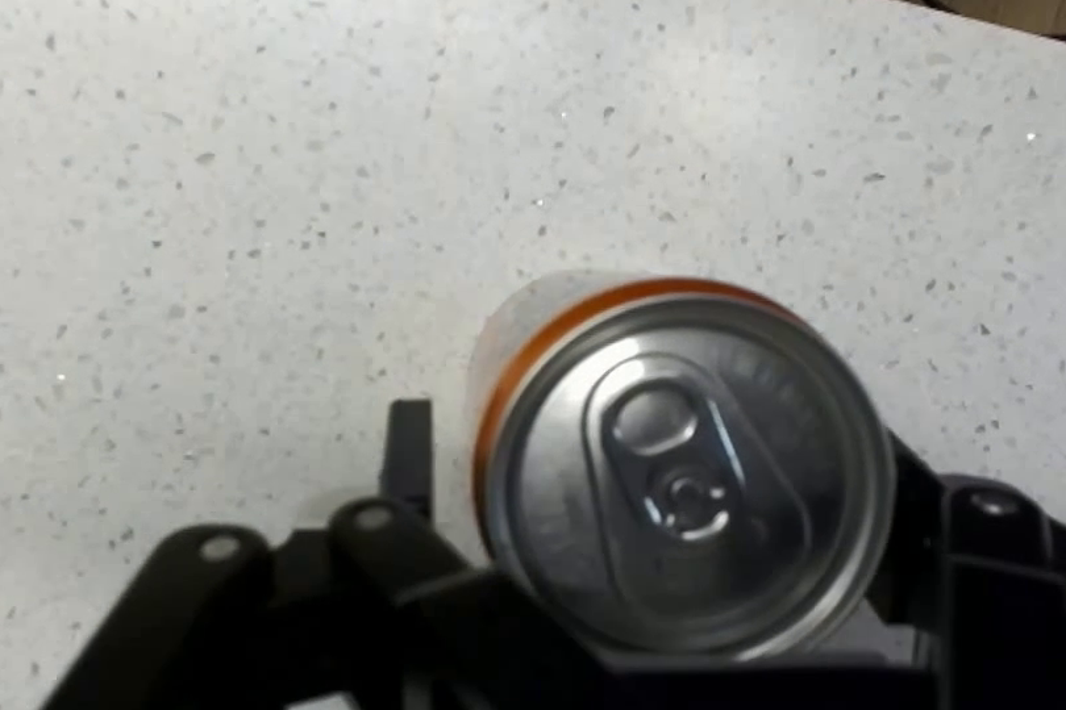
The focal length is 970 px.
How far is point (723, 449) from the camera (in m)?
0.137
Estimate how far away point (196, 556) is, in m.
0.113
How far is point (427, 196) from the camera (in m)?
0.225
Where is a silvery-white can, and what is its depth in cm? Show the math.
Position in the image: (683, 454)
Edges: (474, 451), (892, 481)
Size in pixels = √((892 - 474)² + (481 - 451)²) = 419 px
Actual size ≈ 5.8 cm
Depth = focal length × actual size / size in pixels = 970 × 5.8 / 419 = 13.4 cm
